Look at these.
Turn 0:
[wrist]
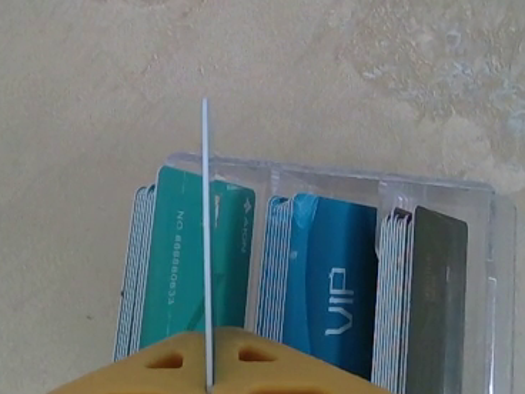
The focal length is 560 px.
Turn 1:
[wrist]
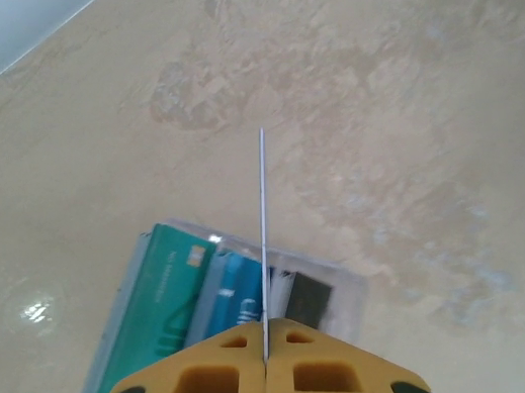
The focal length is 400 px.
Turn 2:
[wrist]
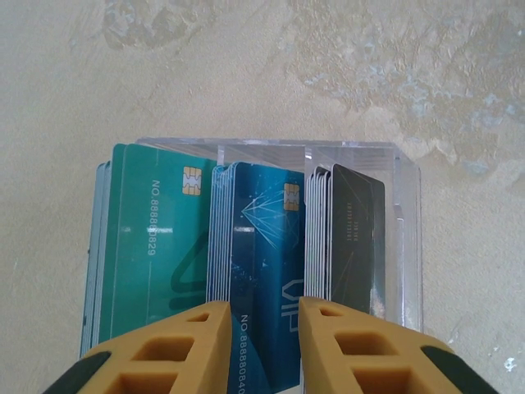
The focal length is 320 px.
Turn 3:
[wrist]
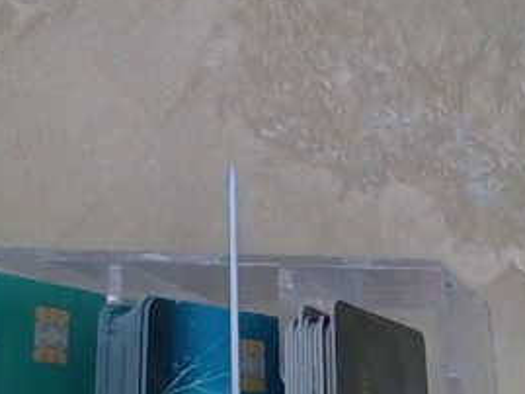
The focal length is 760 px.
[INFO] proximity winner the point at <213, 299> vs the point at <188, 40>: the point at <213, 299>
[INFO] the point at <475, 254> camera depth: 202 millimeters
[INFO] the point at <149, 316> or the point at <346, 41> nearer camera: the point at <149, 316>
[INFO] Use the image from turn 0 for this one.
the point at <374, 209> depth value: 192 millimeters
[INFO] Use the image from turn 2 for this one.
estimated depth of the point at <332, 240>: 112 millimeters
